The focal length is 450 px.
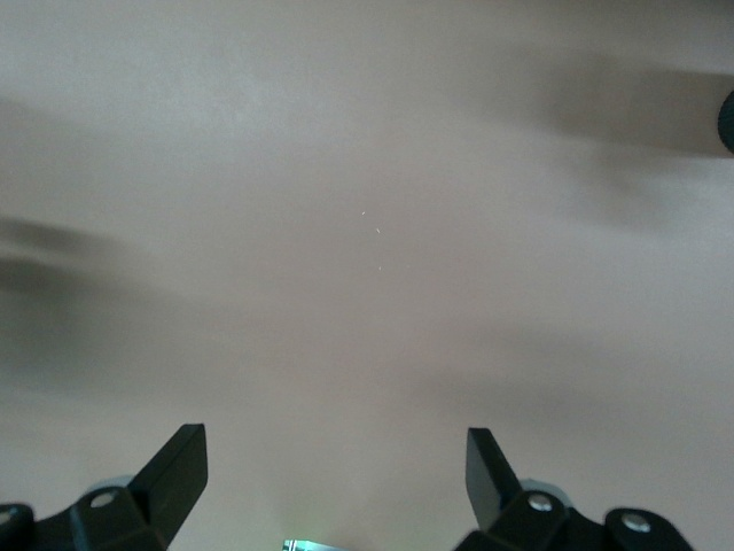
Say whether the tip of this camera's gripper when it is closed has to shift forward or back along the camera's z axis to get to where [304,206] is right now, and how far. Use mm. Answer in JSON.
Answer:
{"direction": "forward", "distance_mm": 419}

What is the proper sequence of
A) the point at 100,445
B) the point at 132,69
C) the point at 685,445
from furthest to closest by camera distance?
1. the point at 100,445
2. the point at 685,445
3. the point at 132,69

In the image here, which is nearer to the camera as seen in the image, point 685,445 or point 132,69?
point 132,69

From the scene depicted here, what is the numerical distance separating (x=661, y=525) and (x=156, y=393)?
67.4 cm

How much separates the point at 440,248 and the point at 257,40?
0.348m

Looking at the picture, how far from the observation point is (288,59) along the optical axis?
0.549 meters

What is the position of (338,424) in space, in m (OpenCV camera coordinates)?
(-0.045, 0.212, 0.641)

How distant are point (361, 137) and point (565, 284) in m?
0.330

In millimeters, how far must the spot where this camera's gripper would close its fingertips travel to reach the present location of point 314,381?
479

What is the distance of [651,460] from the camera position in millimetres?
631

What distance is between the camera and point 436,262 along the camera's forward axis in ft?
1.934

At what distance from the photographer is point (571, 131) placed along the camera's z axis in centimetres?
55.0

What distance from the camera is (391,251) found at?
0.590 metres

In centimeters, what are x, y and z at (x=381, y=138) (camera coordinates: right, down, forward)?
(1.4, -17.6, 56.2)

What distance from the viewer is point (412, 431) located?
25.12 inches

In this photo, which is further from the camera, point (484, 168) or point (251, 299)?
point (251, 299)

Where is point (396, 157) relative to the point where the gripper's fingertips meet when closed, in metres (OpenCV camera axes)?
(0.044, -0.212, 0.402)

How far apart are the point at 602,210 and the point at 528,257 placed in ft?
0.362

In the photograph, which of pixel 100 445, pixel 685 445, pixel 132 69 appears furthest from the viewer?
pixel 100 445

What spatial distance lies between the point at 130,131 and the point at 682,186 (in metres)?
0.713

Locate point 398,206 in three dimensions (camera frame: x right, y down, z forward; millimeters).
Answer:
(37, -92, 578)

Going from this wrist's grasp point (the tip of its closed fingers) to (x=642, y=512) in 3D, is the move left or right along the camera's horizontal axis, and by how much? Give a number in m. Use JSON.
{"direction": "right", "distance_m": 0.073}

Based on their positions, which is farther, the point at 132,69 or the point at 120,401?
the point at 120,401

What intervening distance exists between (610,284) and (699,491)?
34.3 centimetres

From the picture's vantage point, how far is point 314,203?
1.908 feet

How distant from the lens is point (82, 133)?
0.577 meters

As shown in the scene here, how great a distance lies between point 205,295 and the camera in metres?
0.612
